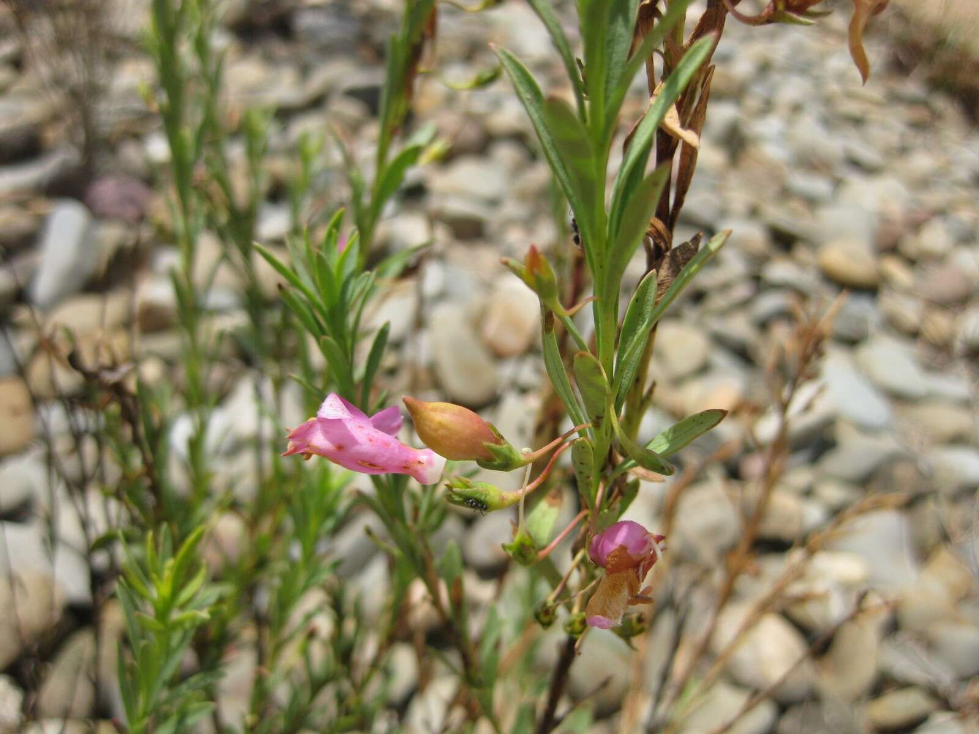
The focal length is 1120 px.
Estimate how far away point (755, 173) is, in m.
0.85
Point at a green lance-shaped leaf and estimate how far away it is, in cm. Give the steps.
Pixel: (548, 140)
Opposite edges: (505, 50), (593, 238)
Size in the image = √((593 - 505)² + (238 - 50)²) = 208 px
Actual size ≈ 3.3 cm
Depth = focal length · actual size / size in the image = 1120 · 3.3 / 208 = 17.8 cm
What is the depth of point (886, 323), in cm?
72.1
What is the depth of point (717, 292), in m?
0.70
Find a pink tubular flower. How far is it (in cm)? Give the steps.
Pixel: (363, 441)
Opposite edges: (293, 430), (443, 465)
Size in the image = √((443 - 293)² + (465 - 430)²) = 154 px
Actual size ≈ 2.5 cm
Depth = focal length · actual size / size in the image = 1120 · 2.5 / 154 = 18.2 cm
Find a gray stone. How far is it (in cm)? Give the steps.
Pixel: (65, 254)
Opposite edges: (48, 307), (79, 203)
Size in the image = √((79 - 48)² + (307 - 203)²) = 109 px
Actual size ≈ 5.8 cm
Depth = focal length · actual size / size in the image = 1120 · 5.8 / 109 = 59.6 cm
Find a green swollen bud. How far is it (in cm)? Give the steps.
Pixel: (538, 278)
Opposite edges: (524, 259), (565, 312)
Size in the image = √((565 - 524)² + (312 - 259)²) = 67 px
Actual size ≈ 1.0 cm
Depth = focal length · actual size / size in the image = 1120 · 1.0 / 67 = 16.7 cm
